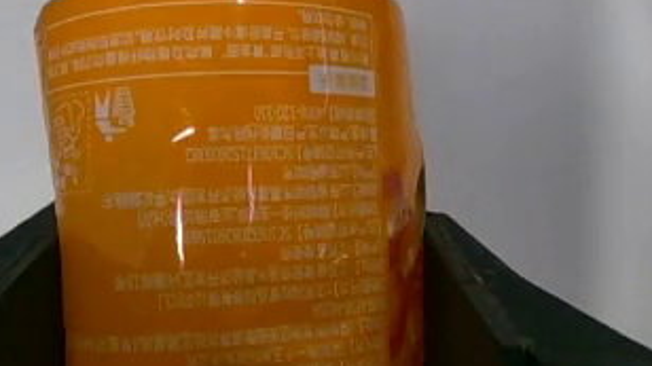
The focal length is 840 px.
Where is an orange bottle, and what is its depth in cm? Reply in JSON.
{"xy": [236, 295], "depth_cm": 10.4}
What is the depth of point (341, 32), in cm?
11.3
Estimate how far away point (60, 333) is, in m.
0.118
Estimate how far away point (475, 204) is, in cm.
25.6
